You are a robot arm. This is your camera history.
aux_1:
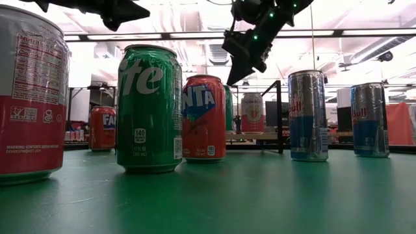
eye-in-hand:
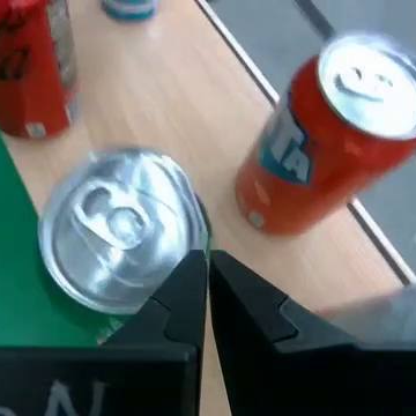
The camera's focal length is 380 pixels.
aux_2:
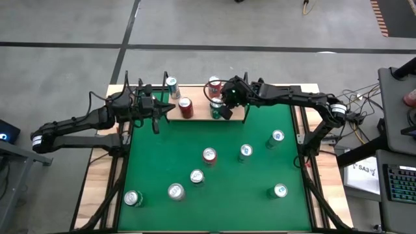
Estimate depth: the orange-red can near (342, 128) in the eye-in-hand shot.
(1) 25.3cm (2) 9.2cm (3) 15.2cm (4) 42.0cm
(3) 15.2cm
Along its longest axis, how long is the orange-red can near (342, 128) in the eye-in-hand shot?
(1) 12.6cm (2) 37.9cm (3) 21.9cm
(1) 12.6cm
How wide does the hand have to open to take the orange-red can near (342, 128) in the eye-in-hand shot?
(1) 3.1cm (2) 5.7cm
(2) 5.7cm
